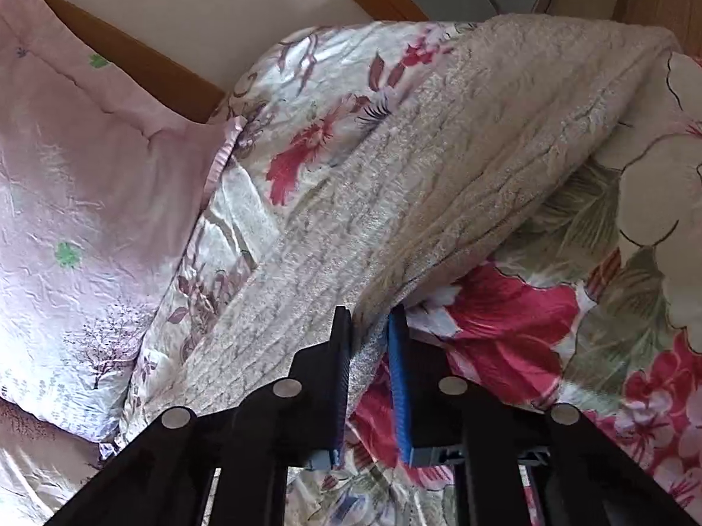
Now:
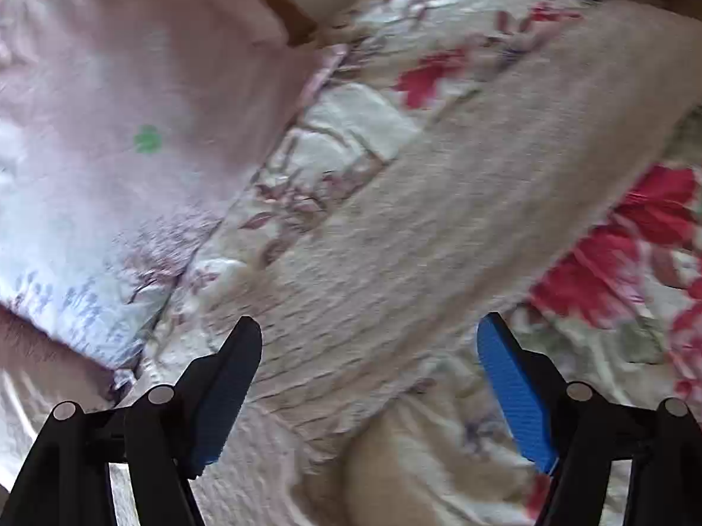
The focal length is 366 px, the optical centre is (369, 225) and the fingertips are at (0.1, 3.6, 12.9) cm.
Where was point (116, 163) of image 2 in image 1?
[47, 278]
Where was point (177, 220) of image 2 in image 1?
[113, 318]
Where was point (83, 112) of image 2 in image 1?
[9, 237]
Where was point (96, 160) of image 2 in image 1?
[30, 277]
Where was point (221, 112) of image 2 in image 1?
[126, 218]
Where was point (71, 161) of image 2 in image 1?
[11, 280]
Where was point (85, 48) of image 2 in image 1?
out of view
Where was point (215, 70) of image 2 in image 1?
[112, 177]
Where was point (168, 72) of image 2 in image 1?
[69, 190]
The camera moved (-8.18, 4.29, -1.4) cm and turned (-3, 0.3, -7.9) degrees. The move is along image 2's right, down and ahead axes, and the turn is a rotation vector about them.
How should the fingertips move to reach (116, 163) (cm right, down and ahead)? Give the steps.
In image 1: (47, 278)
Lens distortion: too large to triangulate
Depth by eye ≈ 22.8 cm
Right of the camera ≈ -19.3 cm
Down from the camera ≈ -4.8 cm
Offset = (right, down, depth) - fingertips = (-19.3, -4.8, 22.8) - (0.1, 3.6, 12.9) = (-19.4, -8.4, 9.9) cm
Between the fingers? no
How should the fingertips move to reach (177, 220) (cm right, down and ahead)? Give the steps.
In image 1: (113, 318)
Lens distortion: too large to triangulate
Depth by eye ≈ 28.8 cm
Right of the camera ≈ -16.7 cm
Down from the camera ≈ -0.4 cm
Offset = (right, down, depth) - fingertips = (-16.7, -0.4, 28.8) - (0.1, 3.6, 12.9) = (-16.8, -4.0, 15.9) cm
Between the fingers? no
